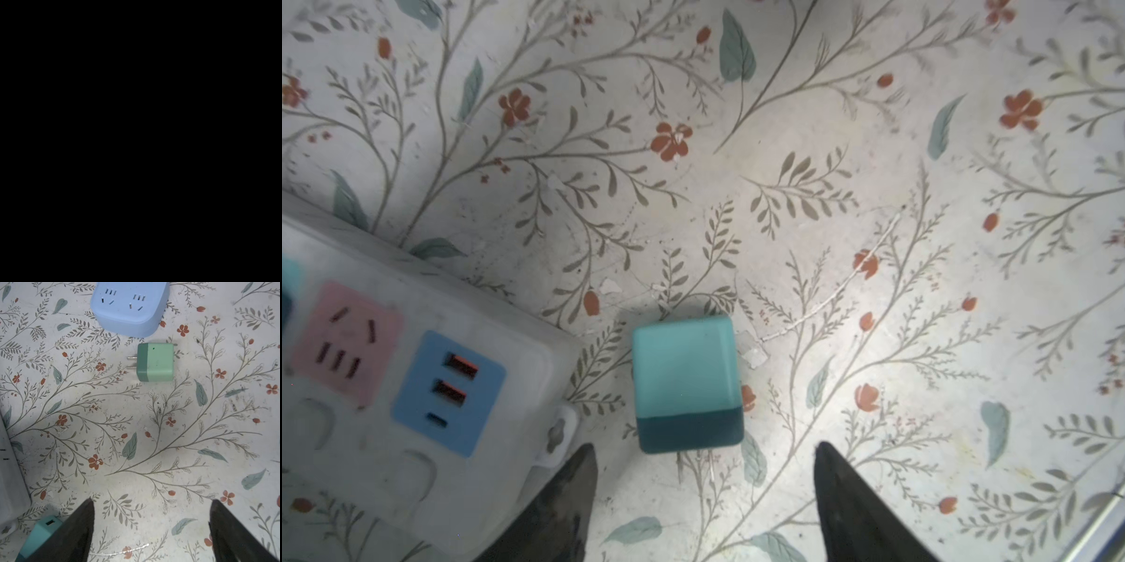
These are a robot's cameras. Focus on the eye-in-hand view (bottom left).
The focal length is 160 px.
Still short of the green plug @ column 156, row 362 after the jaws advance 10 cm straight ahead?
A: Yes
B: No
A
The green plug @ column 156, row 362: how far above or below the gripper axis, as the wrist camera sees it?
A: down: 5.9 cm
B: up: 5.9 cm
B
